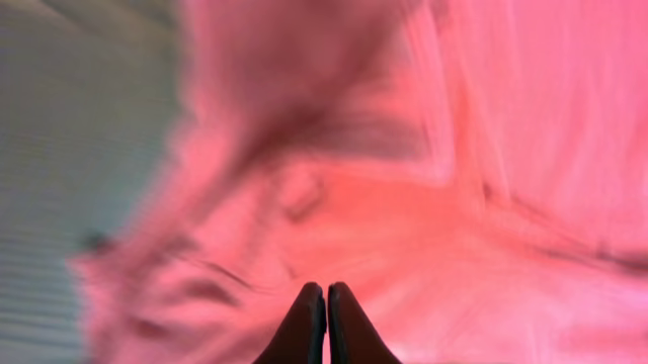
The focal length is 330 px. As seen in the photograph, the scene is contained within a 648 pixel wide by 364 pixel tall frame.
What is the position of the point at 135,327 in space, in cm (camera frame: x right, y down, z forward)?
(-11.6, 8.8, 19.8)

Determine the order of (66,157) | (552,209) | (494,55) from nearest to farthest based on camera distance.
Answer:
1. (66,157)
2. (494,55)
3. (552,209)

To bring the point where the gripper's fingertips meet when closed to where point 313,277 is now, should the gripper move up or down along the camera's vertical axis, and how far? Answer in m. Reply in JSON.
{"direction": "down", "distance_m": 0.030}

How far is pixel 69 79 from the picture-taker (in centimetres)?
17.7

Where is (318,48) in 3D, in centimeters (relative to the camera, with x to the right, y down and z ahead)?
(-0.5, -8.4, 20.5)

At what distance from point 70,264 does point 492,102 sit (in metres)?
0.291

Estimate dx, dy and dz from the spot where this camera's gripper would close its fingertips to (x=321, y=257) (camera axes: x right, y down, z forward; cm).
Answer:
(-0.2, 1.6, 12.5)

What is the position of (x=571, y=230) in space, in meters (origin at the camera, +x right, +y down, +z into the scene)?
(0.200, 0.039, 0.265)

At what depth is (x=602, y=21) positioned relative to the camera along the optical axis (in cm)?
25.1

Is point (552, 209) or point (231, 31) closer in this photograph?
point (231, 31)

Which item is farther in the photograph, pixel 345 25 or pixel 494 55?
pixel 494 55

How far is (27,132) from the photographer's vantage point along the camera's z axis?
175 mm

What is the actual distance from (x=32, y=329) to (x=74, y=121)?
0.121 meters

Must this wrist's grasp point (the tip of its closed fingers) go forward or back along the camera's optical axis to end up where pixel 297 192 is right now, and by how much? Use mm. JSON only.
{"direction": "forward", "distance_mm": 116}

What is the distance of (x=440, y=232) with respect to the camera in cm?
23.9

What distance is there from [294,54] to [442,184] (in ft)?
0.443

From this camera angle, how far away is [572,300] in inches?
10.77

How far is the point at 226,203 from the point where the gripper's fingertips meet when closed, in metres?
0.125

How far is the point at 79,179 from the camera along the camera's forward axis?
0.183m

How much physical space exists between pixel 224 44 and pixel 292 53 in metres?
0.040

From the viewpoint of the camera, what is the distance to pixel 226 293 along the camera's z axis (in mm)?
208

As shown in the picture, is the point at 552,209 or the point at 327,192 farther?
the point at 552,209

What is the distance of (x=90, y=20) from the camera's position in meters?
0.177

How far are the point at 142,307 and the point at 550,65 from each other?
1.077 feet

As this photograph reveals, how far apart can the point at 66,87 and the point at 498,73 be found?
0.898 feet

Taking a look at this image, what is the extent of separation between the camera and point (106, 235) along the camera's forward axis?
189mm

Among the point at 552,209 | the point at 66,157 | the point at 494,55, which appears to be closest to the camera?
the point at 66,157
